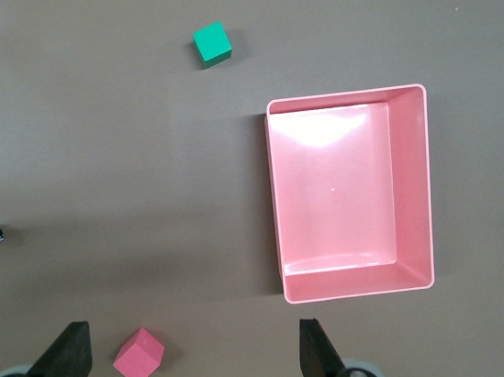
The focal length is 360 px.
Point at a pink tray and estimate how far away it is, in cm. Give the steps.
Location: (348, 155)
Edge pixels: (274, 201), (429, 186)
Size in pixels = sqrt((429 - 274)^2 + (201 - 186)^2) = 156 px
Real size ≈ 25.0 cm
Depth = focal length * real size / size in pixels = 360 * 25.0 / 156 = 57.7 cm
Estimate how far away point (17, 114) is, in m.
0.629
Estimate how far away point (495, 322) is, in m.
0.677
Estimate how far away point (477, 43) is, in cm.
61.3
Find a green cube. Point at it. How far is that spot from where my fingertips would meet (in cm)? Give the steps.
Where the fingertips would meet: pixel (195, 325), depth ≈ 16.4 cm
Green cube: pixel (211, 40), depth ≈ 56.8 cm
Ahead = object depth - fingertip depth = 56.8 - 16.4 = 40.4 cm
Right of the fingertips ≈ -0.1 cm
Down from the fingertips ≈ -30.9 cm
Straight-line distance = sqrt(ahead^2 + right^2 + down^2) = sqrt(40.4^2 + (-0.1)^2 + (-30.9)^2) = 50.9 cm
